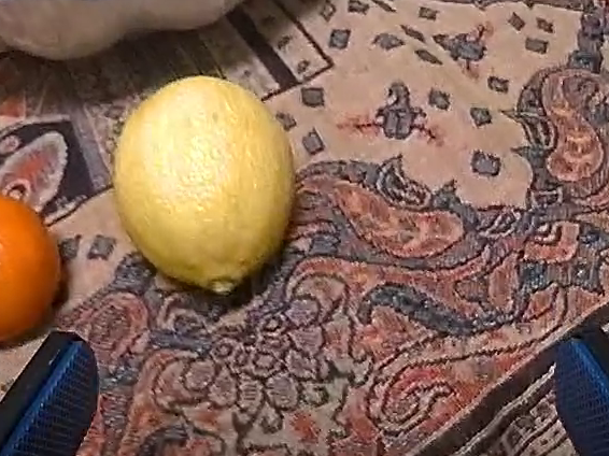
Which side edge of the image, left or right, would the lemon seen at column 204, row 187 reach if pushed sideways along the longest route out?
right
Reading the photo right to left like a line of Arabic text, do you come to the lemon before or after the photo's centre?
after
